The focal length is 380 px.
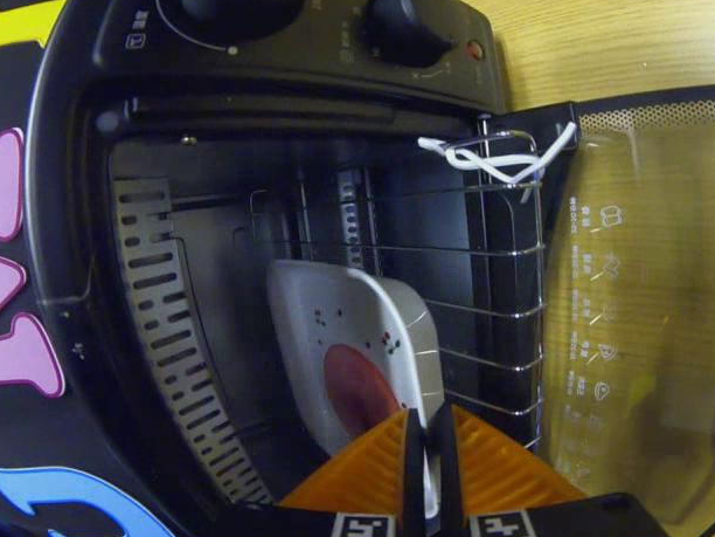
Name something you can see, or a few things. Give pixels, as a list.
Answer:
- wire rack (499, 310)
- white speckled plate (341, 310)
- white tie (499, 166)
- black toaster oven (305, 19)

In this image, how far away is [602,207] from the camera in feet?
0.470

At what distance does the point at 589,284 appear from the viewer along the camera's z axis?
156mm

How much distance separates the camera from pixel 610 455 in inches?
6.30

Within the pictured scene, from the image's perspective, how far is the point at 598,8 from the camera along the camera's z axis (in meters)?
0.113

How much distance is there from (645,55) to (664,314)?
138mm

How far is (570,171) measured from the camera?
0.492ft

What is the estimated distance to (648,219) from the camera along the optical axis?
0.128 m

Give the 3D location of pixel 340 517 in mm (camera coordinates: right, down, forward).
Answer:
(-7, 62, 67)

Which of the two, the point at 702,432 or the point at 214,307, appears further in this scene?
the point at 214,307

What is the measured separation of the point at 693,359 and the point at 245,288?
0.326 metres

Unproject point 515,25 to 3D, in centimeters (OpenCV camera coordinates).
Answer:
(7.5, -14.7, 14.9)

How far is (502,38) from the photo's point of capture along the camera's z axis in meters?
0.157

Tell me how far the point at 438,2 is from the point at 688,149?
0.397 feet

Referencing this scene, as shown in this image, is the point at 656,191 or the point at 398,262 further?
the point at 398,262

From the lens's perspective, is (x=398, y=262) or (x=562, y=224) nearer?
(x=562, y=224)

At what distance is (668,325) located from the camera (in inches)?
5.09

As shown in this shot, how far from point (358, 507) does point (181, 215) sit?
279 millimetres
